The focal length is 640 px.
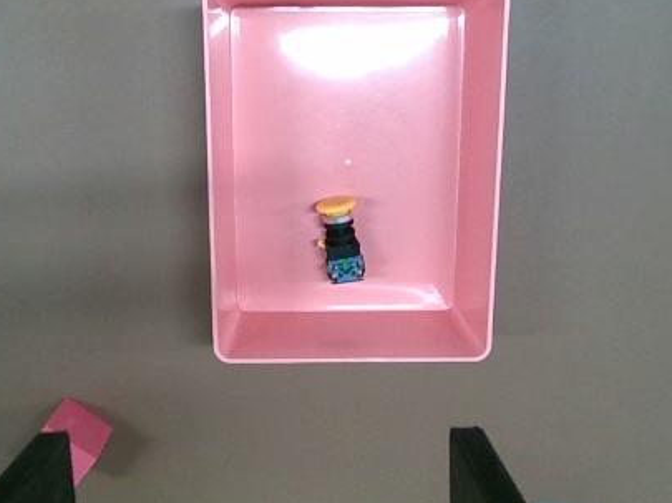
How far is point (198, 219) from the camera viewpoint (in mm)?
629

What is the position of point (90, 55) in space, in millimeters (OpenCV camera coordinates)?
(-231, -184, 580)

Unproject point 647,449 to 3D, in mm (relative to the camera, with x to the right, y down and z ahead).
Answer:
(335, 211, 721)

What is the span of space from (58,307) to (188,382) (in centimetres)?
15.3

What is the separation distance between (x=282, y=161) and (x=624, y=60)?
33.7 cm

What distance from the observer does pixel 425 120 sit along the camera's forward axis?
2.010 ft

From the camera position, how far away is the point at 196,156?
0.612 metres

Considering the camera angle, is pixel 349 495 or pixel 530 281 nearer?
pixel 530 281

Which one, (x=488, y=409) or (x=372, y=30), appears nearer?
(x=372, y=30)

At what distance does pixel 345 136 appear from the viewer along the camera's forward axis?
0.614 metres

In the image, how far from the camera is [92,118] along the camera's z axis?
0.596 meters

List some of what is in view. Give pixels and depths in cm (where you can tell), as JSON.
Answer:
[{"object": "red cube", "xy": [78, 439]}, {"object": "tray", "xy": [219, 170], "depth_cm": 56.6}]

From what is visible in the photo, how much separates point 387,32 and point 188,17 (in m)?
0.185

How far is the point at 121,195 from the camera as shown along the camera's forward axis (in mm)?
618

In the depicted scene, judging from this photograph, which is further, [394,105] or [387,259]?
[387,259]

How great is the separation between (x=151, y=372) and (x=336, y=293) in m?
0.210

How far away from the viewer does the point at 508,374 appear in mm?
690

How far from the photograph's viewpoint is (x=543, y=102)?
612 mm
